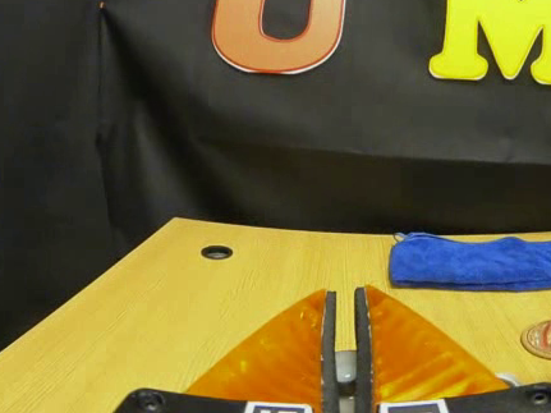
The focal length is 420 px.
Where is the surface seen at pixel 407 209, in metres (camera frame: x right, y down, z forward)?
(0.241, 0.011, 0.729)

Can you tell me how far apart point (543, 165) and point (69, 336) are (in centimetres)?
79.3

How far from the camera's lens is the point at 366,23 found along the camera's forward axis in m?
0.651

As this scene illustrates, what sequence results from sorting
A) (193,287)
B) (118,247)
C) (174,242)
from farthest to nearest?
(118,247), (174,242), (193,287)

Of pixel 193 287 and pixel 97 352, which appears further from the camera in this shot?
pixel 193 287

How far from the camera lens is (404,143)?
678 mm

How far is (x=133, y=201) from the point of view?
85.6cm

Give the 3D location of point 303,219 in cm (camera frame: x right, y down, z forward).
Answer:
(5.3, 2.9, 78.9)

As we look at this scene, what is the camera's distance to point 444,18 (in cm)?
60.7

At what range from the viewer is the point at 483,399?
7.5cm

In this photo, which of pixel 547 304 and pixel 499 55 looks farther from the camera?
pixel 499 55

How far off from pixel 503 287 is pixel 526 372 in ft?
0.676

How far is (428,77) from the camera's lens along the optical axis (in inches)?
25.42

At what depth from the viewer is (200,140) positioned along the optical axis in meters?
0.776

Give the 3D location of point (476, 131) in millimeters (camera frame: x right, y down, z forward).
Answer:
(352, -141, 643)

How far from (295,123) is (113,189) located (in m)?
0.426

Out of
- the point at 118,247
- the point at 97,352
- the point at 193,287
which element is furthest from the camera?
the point at 118,247

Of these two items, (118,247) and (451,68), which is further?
(118,247)

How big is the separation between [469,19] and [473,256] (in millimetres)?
472

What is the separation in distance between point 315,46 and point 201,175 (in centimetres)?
36.2

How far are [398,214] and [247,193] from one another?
0.290 metres

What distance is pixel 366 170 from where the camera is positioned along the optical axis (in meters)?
0.715

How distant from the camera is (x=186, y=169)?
820mm
